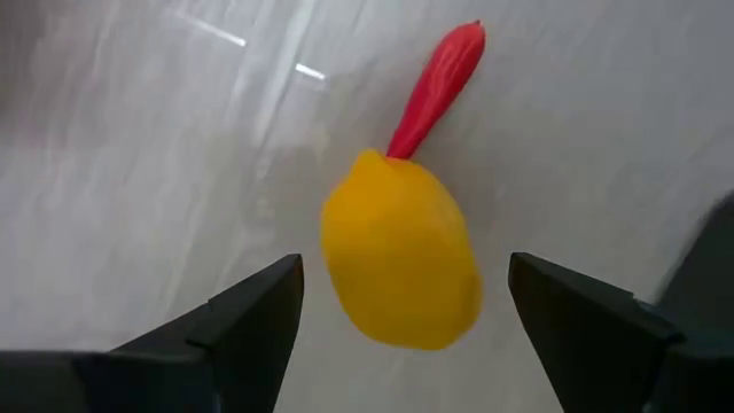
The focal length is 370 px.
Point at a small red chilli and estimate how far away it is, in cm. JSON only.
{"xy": [457, 53], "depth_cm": 12.1}
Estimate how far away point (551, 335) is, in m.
0.09
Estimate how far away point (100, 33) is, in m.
0.12
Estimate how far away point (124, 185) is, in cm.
13.8
